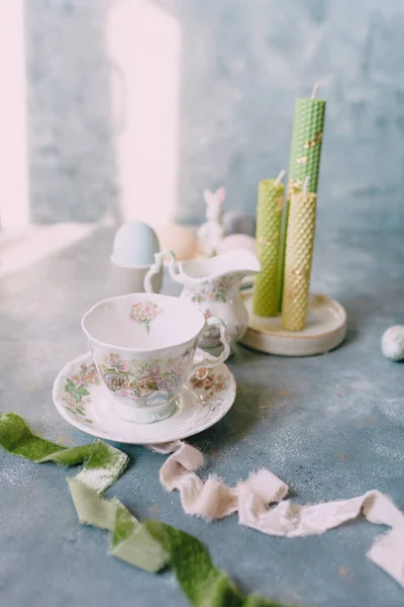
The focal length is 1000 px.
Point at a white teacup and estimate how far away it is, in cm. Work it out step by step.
Pixel: (147, 350)
Edge pixels: (138, 421), (155, 293)
Size in the image = √((155 − 138)² + (421 − 293)²) = 129 px
Physical size ≈ 9.8 cm
Depth = focal length × physical size ÷ size in the image = 1000 × 9.8 ÷ 129 = 76.0 cm
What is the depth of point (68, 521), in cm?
68.5
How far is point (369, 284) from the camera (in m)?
1.073
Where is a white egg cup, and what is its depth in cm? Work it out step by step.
Pixel: (132, 279)
Edge pixels: (112, 278), (162, 281)
Size in the image = √((162 − 112)² + (281 − 278)²) = 50 px
Physical size ≈ 4.5 cm
Depth = focal length × physical size ÷ size in the image = 1000 × 4.5 ÷ 50 = 90.0 cm
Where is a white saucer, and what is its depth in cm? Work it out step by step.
Pixel: (107, 425)
Edge pixels: (55, 403), (228, 409)
Size in the image = √((228 − 55)² + (409 − 403)²) = 173 px
Physical size ≈ 13.5 cm
Depth = focal length × physical size ÷ size in the image = 1000 × 13.5 ÷ 173 = 78.0 cm
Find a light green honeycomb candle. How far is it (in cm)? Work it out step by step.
Pixel: (303, 157)
Edge pixels: (281, 307), (315, 86)
Size in the image = √((315 − 281)² + (307 − 86)²) = 224 px
Physical size ≈ 19.8 cm
Depth = focal length × physical size ÷ size in the image = 1000 × 19.8 ÷ 224 = 88.4 cm
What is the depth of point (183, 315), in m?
0.797
